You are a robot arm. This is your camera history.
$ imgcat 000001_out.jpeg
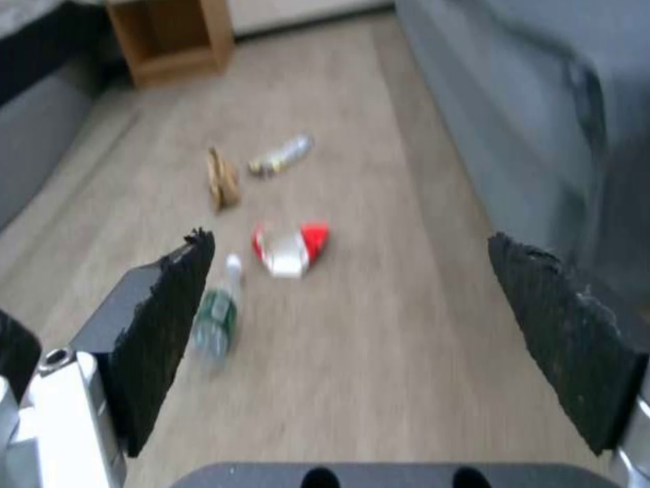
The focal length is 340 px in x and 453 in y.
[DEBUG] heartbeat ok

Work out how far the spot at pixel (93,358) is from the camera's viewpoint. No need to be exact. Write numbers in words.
Sixty-two millimetres.

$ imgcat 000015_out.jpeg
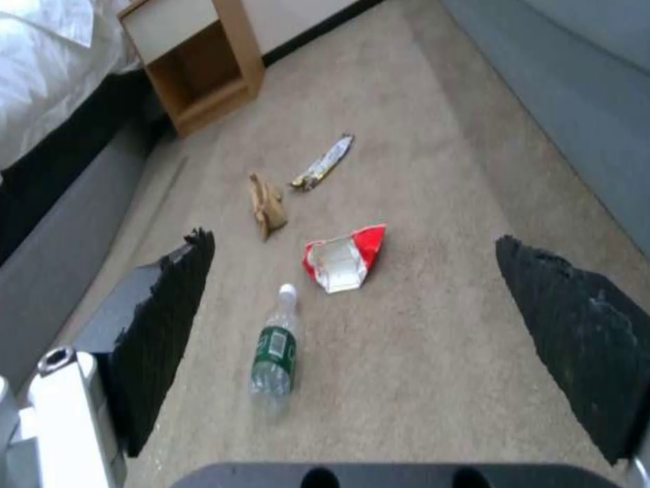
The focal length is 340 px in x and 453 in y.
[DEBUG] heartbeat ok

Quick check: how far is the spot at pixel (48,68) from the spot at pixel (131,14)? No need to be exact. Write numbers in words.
Four hundred fifteen millimetres.

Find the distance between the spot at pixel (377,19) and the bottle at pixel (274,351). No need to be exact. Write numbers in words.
One thousand three hundred twenty-four millimetres.

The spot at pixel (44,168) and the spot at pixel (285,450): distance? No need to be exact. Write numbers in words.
One thousand twenty-three millimetres.

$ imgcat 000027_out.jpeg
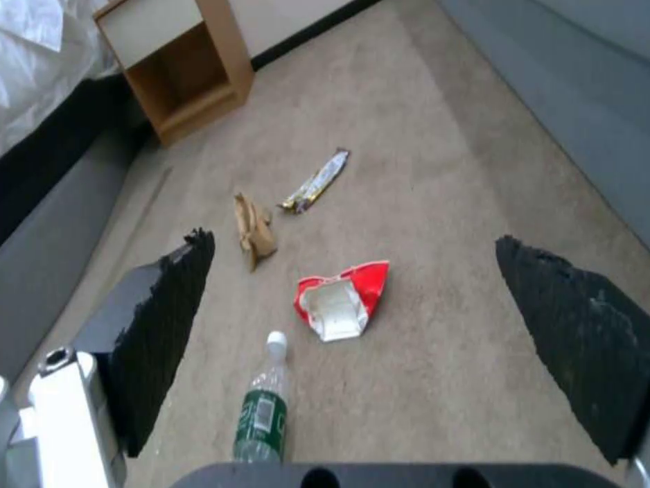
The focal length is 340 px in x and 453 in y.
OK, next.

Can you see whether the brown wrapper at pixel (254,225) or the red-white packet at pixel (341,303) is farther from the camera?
The brown wrapper.

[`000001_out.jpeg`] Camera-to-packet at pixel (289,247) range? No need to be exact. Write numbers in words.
Six hundred fifty millimetres.

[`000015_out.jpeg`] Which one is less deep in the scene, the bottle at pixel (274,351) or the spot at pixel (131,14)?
The bottle at pixel (274,351).

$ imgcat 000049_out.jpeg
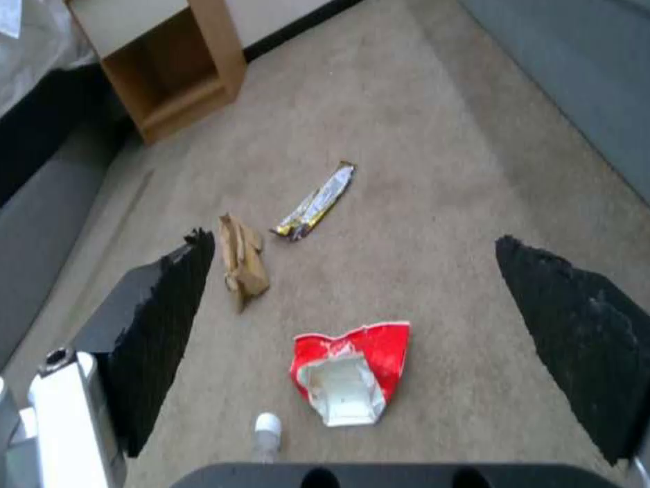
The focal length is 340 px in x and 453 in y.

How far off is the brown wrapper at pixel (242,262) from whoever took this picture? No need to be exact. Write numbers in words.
Six hundred four millimetres.

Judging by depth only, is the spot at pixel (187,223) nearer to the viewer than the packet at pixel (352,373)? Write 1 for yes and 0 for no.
0

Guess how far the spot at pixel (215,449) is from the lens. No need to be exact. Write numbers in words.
Four hundred fifty-six millimetres.

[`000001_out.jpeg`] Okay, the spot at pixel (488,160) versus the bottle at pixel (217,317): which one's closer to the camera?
The bottle at pixel (217,317).

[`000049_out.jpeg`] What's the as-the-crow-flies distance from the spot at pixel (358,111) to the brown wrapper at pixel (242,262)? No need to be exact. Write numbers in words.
Four hundred forty-five millimetres.

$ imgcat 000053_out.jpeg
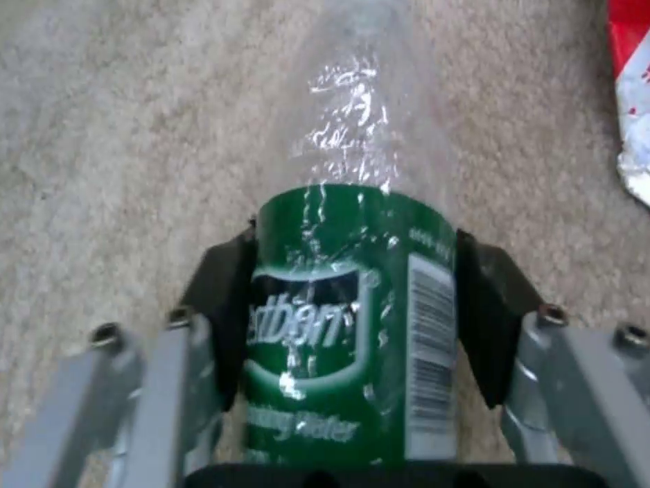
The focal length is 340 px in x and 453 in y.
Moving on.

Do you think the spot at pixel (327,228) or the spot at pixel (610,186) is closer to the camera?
The spot at pixel (327,228).

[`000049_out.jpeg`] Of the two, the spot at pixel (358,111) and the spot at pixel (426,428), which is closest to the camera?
The spot at pixel (426,428).

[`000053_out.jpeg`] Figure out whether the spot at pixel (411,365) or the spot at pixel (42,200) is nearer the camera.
The spot at pixel (411,365).

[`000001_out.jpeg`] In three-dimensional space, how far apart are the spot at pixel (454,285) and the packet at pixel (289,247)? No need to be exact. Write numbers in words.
Three hundred five millimetres.

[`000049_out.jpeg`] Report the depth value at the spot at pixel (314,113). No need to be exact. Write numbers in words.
Nine hundred forty-six millimetres.

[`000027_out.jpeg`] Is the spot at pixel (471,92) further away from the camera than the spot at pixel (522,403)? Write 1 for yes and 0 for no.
1

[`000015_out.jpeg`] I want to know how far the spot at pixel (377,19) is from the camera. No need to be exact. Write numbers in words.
One thousand four hundred sixty-five millimetres.

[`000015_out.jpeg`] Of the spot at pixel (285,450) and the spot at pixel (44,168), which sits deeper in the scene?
The spot at pixel (44,168).

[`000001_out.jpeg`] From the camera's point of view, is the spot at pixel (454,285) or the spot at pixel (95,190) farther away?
The spot at pixel (95,190).

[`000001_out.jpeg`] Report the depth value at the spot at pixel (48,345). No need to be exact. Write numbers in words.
Six hundred forty millimetres.

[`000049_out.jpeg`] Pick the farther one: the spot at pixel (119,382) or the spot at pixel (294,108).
The spot at pixel (294,108).

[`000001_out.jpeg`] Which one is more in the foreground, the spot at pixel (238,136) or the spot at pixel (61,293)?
The spot at pixel (61,293).

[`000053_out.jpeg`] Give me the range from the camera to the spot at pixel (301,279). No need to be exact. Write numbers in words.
Eighty-seven millimetres.

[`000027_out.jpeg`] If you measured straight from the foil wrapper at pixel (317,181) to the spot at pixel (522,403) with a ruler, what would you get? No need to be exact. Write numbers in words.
Five hundred thirty-eight millimetres.

